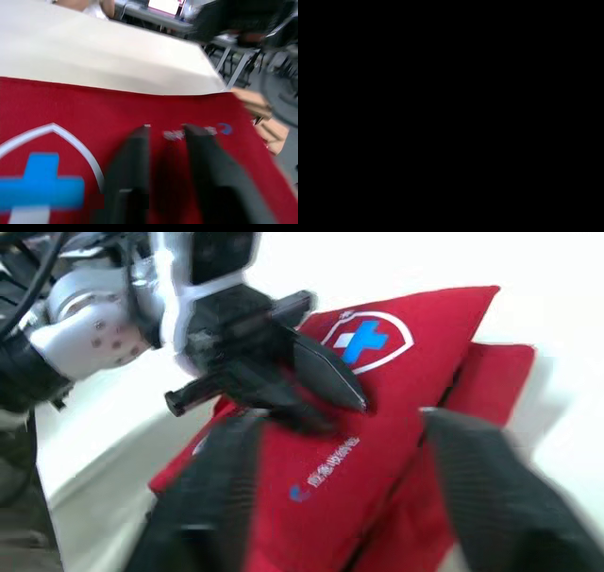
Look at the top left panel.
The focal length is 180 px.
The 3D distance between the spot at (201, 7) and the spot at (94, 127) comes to 4 inches.
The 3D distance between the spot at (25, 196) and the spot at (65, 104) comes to 2 inches.
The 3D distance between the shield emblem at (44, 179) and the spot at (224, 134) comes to 4 inches.
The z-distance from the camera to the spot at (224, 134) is 5 inches.
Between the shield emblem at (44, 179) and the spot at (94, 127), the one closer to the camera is the shield emblem at (44, 179).
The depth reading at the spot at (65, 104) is 4 inches.
